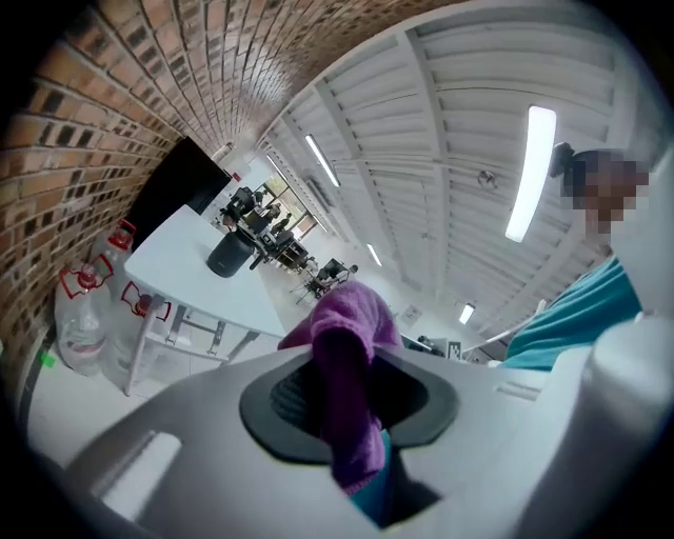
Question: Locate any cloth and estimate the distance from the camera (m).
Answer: [349, 362], 0.1 m

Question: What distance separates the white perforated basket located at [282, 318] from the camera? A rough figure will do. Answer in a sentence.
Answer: This photo doesn't show any white perforated basket.

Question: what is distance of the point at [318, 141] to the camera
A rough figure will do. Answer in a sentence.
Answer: Looking through the camera, the point at [318, 141] is about 2.9 m away.

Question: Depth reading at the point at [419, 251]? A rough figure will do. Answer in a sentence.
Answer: In this image, the depth of the point at [419, 251] is roughly 3.6 m.

